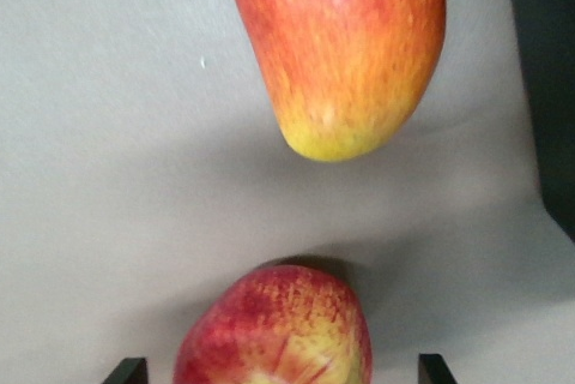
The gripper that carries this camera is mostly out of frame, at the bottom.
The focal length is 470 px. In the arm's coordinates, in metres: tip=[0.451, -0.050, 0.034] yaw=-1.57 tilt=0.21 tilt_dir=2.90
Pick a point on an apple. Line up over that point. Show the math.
Apple: at (276, 378)
Where the gripper would land: (286, 367)
Gap right in the picture ≈ -0.001 m
Gap up in the picture ≈ 0.009 m (measured in the arm's xy plane; from this camera angle, the point appears below the landing spot)
Picture right, in the arm's axes = (cos(yaw), sin(yaw)) = (cos(-1.57), sin(-1.57)) = (0.001, -1.000)
Picture up, in the arm's axes = (-sin(yaw), cos(yaw)) = (1.000, 0.001)
Move = gap right * picture right + gap up * picture up = -0.001 * (0.001, -1.000) + 0.009 * (1.000, 0.001) = (0.009, 0.001) m
New position = tip + move = (0.451, -0.050) + (0.009, 0.001) = (0.460, -0.049) m
Distance to move = sqrt(0.009^2 + 0.001^2) = 0.009 m
Lined up before moving (within 0.02 m)? 0.009 < 0.02, so yes
